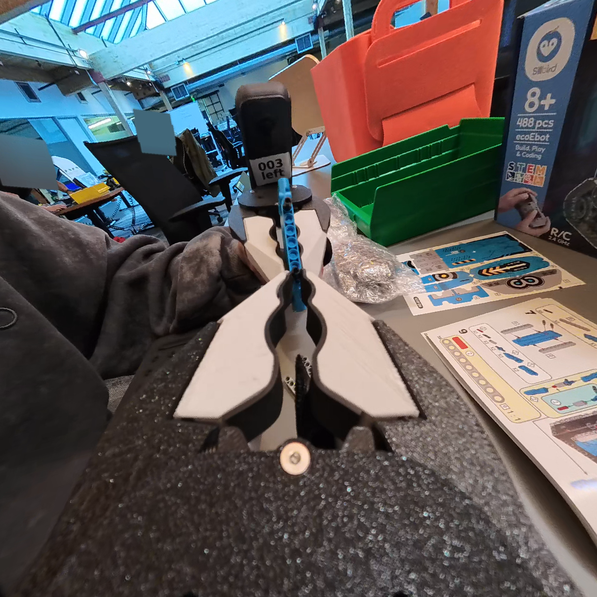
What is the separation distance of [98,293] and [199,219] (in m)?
0.83

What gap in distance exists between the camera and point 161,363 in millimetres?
306

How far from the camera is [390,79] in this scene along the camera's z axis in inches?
18.04

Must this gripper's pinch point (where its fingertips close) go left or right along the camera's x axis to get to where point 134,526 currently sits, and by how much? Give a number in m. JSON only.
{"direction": "left", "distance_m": 0.027}

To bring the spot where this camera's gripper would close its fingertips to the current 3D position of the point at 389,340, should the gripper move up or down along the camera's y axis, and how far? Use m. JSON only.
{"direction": "down", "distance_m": 0.030}

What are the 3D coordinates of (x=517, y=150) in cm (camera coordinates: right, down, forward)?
(26.5, -17.8, 30.3)

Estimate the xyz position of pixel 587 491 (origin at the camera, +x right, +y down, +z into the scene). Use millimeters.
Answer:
(156, 105, 135)

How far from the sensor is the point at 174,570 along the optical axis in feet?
0.13

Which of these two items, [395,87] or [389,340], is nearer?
[389,340]

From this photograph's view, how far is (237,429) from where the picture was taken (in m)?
0.06

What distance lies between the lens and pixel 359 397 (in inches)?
2.67

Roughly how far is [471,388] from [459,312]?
98 mm

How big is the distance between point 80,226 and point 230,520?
1.481 ft

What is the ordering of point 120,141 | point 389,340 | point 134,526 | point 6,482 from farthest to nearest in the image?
point 120,141 → point 6,482 → point 389,340 → point 134,526

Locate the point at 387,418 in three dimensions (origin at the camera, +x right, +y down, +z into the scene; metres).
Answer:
(0.022, 0.030, 0.063)

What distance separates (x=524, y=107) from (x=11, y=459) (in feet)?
2.08

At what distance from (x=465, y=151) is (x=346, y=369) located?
24.88 inches

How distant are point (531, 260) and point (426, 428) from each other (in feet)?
1.16

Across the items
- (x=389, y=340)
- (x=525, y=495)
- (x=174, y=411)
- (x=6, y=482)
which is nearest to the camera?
(x=174, y=411)

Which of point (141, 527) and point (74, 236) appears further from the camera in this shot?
point (74, 236)

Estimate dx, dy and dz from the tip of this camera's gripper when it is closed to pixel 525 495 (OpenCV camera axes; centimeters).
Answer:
(14.1, 13.7, 0.3)

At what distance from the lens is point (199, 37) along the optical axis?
4.92m

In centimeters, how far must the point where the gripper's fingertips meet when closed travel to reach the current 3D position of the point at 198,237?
27.7

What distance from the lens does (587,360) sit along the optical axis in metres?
0.19

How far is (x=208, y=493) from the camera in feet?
0.15

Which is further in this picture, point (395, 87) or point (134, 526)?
point (395, 87)

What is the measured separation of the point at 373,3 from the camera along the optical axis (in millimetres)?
4932
